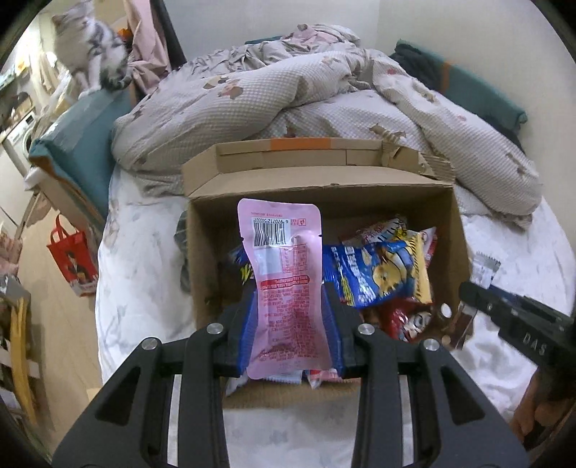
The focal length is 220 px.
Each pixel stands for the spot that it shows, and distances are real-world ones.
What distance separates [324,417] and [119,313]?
323 millimetres

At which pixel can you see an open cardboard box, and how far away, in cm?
(457, 230), 20.2 cm

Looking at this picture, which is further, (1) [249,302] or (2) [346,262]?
(2) [346,262]

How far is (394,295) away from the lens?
0.177 m

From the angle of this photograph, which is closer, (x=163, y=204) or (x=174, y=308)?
(x=174, y=308)

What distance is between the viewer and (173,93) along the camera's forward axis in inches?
14.69

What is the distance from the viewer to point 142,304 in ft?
0.860

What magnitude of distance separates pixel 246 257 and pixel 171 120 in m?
0.324

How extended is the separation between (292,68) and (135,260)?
1.446 feet

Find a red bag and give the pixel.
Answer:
[71, 259]

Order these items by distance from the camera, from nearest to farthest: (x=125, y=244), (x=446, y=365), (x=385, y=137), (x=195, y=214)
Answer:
(x=446, y=365) < (x=195, y=214) < (x=125, y=244) < (x=385, y=137)

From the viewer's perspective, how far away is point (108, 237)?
13.17 inches

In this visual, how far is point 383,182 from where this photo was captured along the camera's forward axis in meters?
0.195

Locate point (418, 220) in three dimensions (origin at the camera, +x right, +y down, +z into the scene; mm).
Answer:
(181, -14, 274)

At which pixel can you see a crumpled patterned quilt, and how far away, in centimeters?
[288,101], 36.7 centimeters

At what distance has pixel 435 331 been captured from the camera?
0.225 meters

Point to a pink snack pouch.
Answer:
[284,274]

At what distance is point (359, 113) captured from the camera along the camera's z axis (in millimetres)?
408

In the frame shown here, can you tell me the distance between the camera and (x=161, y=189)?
37.6 cm

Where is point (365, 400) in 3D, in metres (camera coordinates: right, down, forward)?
(0.021, 0.047, 0.046)

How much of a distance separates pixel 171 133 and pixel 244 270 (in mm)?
298
